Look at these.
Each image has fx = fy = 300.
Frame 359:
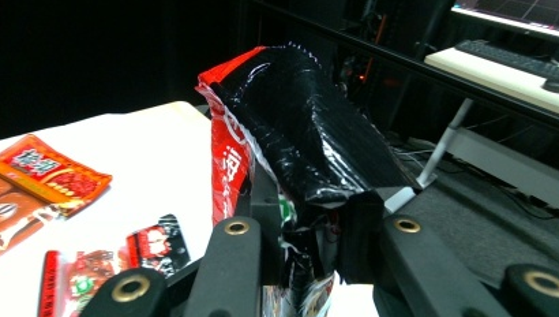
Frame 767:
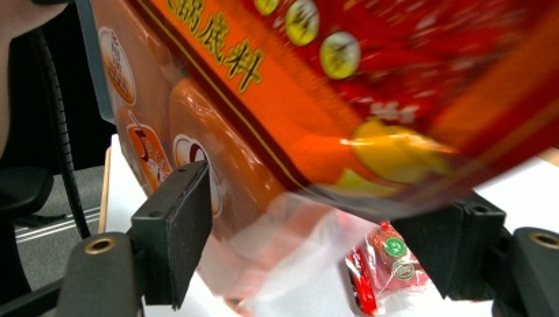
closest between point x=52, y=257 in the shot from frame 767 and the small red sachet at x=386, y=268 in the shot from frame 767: the small red sachet at x=386, y=268 in the shot from frame 767
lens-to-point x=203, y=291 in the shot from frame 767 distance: 0.250m
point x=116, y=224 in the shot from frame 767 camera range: 0.317m
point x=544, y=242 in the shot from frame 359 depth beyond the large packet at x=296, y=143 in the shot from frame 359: 1.378m
